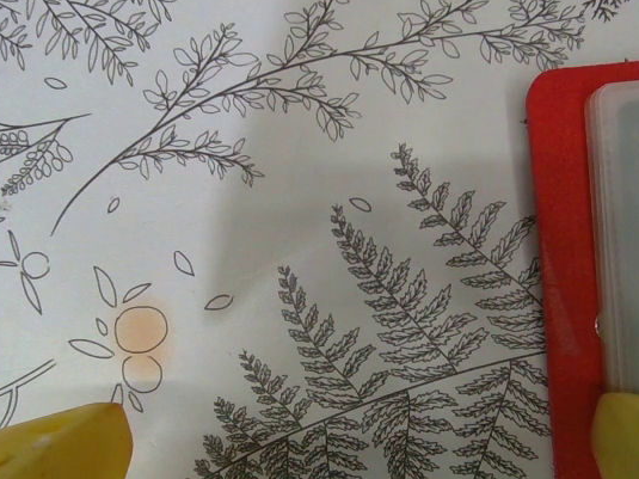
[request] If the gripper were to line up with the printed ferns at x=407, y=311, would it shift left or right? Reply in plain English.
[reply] To reach the printed ferns at x=407, y=311, the hand has to go right.
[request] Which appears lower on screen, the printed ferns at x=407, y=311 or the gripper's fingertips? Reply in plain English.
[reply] In the picture, the gripper's fingertips appear lower than the printed ferns at x=407, y=311.
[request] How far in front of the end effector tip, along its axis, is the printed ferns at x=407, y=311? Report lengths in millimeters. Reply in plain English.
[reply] Ignoring sideways offset, the printed ferns at x=407, y=311 is ahead of the fingertips along the approach axis by 17 mm.
